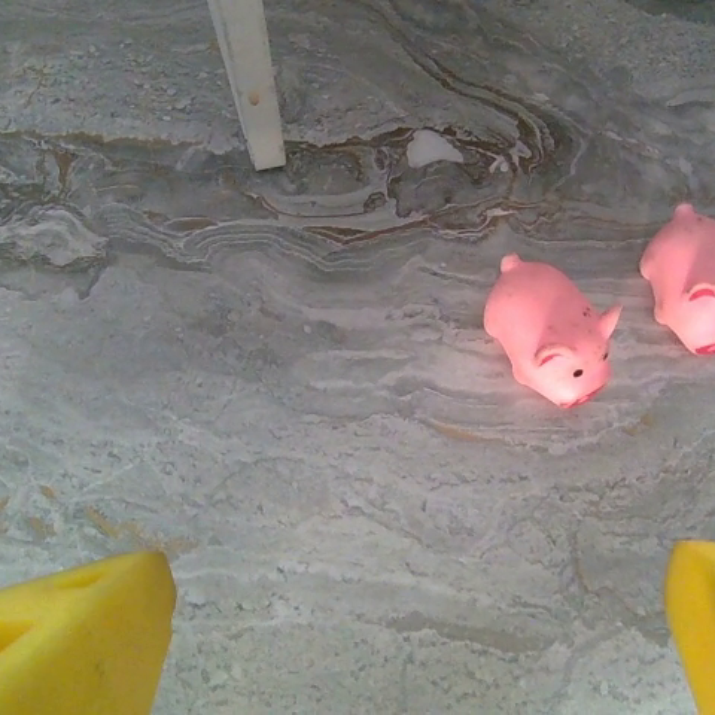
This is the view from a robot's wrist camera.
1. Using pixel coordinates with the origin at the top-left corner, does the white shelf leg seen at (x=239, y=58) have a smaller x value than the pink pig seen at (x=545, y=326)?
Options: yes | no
yes
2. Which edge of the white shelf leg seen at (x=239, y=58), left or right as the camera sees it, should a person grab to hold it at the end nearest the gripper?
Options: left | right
right
